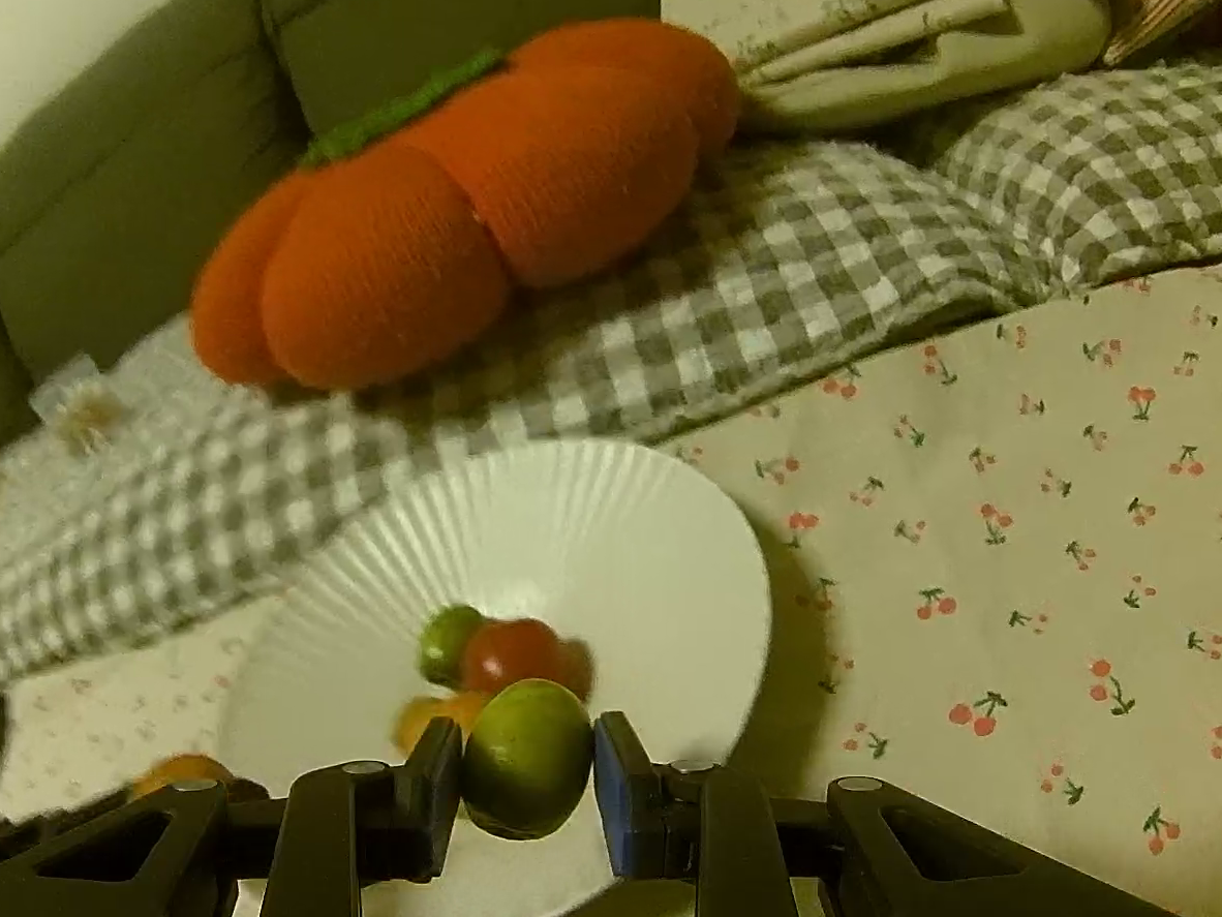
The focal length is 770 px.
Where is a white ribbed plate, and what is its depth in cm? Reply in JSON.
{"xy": [608, 540], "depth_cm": 28.9}
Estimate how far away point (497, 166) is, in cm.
32.3
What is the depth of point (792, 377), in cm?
31.1
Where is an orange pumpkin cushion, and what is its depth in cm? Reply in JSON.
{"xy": [366, 265], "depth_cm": 33.4}
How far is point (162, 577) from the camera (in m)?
0.433
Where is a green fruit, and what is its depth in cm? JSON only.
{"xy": [527, 760], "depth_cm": 12.4}
